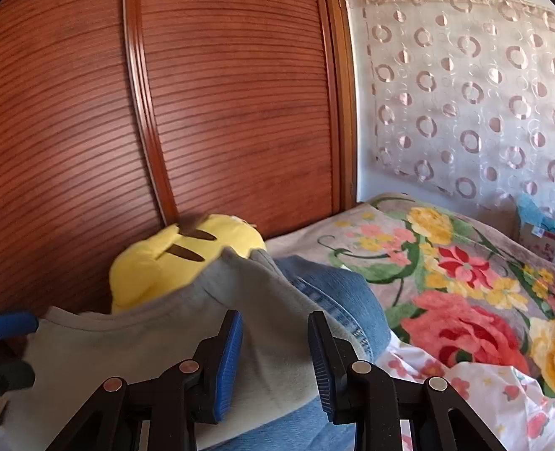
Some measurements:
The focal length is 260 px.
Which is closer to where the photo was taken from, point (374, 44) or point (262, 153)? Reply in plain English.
Point (262, 153) is closer.

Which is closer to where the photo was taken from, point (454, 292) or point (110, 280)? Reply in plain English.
Point (110, 280) is closer.

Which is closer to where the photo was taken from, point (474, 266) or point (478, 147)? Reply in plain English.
Point (474, 266) is closer.

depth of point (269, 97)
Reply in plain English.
752 millimetres or so.

